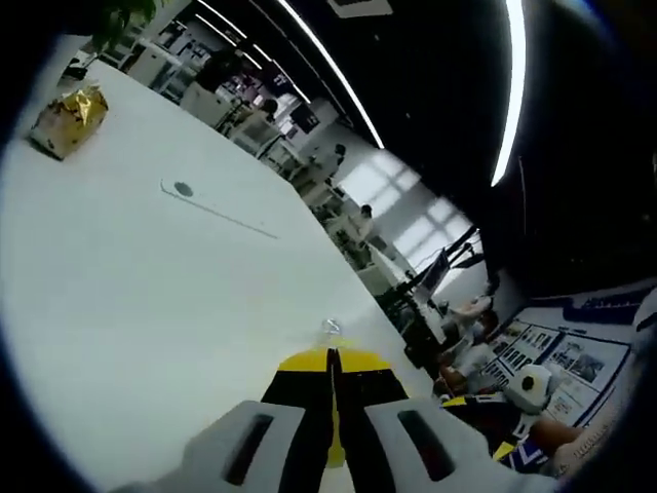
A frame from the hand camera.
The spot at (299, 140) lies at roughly 615.6 centimetres from the camera.
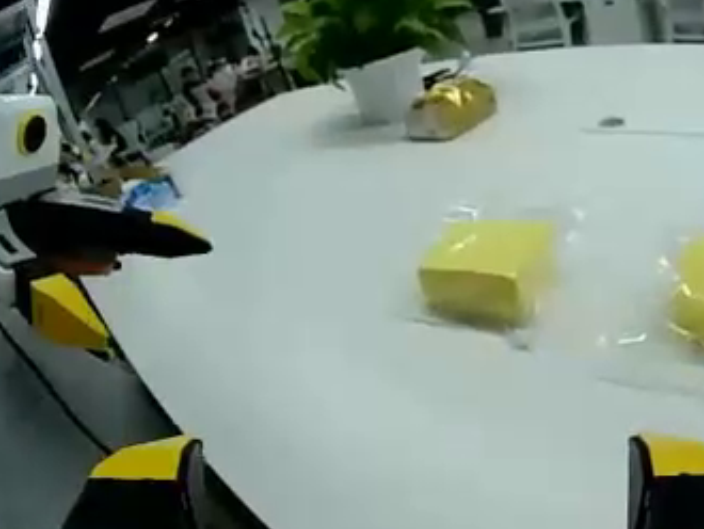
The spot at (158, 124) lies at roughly 503.6 centimetres from the camera.
